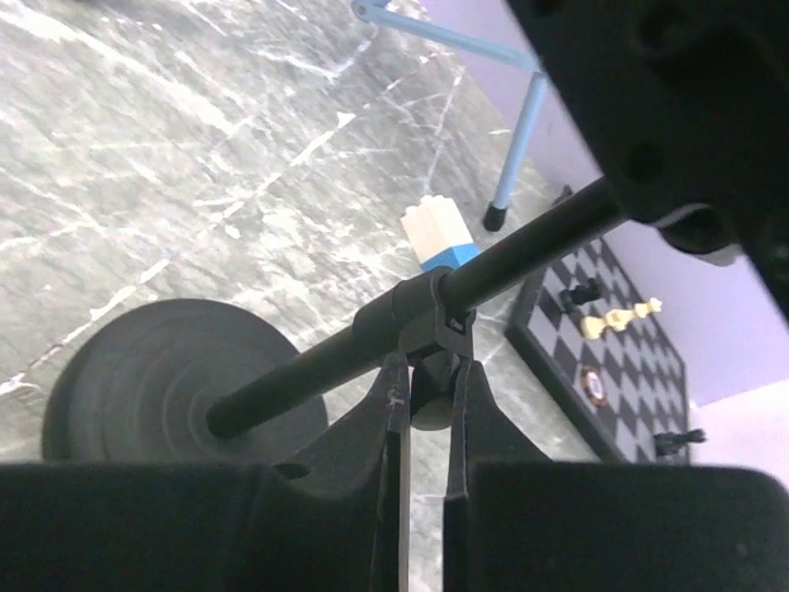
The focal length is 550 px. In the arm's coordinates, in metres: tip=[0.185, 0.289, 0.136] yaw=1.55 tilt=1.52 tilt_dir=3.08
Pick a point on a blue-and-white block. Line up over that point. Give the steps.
Blue-and-white block: pixel (435, 228)
Going straight down, the gripper lands at: (201, 481)
Offset right in the image ≈ 0.108 m
Offset up in the image ≈ 0.206 m
Image right, in the arm's axes = (cos(yaw), sin(yaw)) = (cos(1.55), sin(1.55)) = (0.021, 1.000)
Image up, in the arm's axes = (-sin(yaw), cos(yaw)) = (-1.000, 0.021)
Move = offset right × image right + offset up × image up = 0.108 × (0.021, 1.000) + 0.206 × (-1.000, 0.021) = (-0.204, 0.112) m
Goal = tip + move = (0.185, 0.289) + (-0.204, 0.112) = (-0.019, 0.401) m
Distance to move = √((-0.204)² + 0.112²) = 0.233 m
Lined up to begin with (within 0.02 m)? 0.233 ≥ 0.02, so no
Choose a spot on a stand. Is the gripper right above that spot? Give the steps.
Stand: pixel (410, 25)
Going straight down, the gripper lands at: (201, 481)
Offset right in the image ≈ 0.033 m
Offset up in the image ≈ 0.338 m
Image right, in the arm's axes = (cos(yaw), sin(yaw)) = (cos(1.55), sin(1.55)) = (0.021, 1.000)
Image up, in the arm's axes = (-sin(yaw), cos(yaw)) = (-1.000, 0.021)
Move = offset right × image right + offset up × image up = 0.033 × (0.021, 1.000) + 0.338 × (-1.000, 0.021) = (-0.337, 0.040) m
Goal = tip + move = (0.185, 0.289) + (-0.337, 0.040) = (-0.152, 0.329) m
Distance to move = √((-0.337)² + 0.040²) = 0.339 m
Lined up (within 0.02 m)? 0.339 ≥ 0.02, so no
